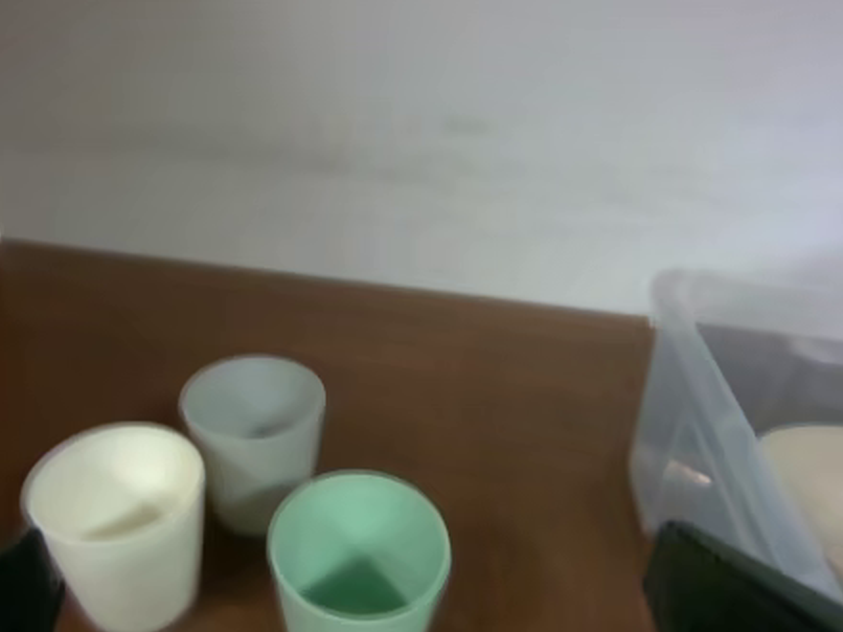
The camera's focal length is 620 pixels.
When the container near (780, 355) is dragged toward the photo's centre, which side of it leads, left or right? left
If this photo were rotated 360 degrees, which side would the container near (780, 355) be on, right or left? right
